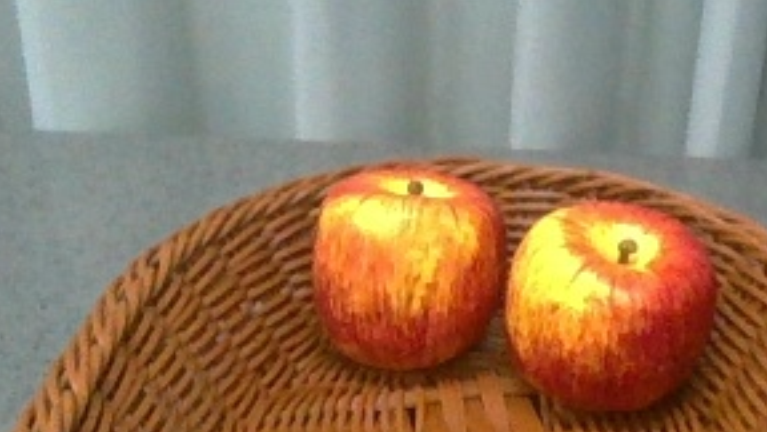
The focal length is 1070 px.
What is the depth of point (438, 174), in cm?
39.8
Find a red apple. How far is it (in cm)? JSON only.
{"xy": [406, 236], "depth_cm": 35.8}
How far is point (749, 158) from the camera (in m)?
0.668
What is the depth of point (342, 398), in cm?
38.4
